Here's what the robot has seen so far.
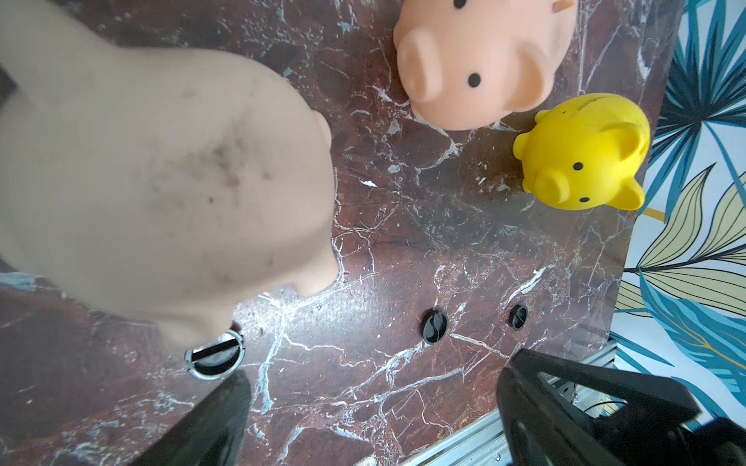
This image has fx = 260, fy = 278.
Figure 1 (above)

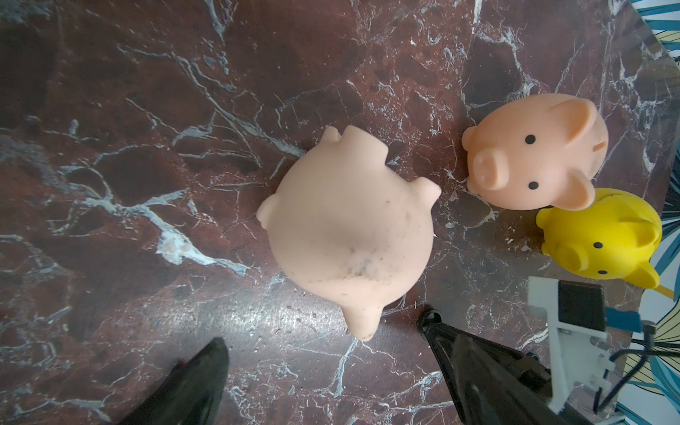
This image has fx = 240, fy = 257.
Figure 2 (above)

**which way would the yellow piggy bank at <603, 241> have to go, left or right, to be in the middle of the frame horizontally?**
left

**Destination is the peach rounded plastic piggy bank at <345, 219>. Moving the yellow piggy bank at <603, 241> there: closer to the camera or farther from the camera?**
closer

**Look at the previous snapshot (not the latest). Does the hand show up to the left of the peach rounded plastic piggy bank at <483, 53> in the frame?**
yep

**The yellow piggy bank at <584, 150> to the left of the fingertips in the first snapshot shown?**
nope

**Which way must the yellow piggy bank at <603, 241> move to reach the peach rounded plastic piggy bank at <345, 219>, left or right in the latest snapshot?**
left

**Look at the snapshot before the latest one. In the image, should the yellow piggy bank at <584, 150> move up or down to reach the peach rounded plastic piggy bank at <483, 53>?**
up

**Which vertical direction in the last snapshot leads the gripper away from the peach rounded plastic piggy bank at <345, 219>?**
down

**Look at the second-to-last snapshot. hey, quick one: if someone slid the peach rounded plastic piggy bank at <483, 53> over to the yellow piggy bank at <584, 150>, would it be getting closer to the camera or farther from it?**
farther

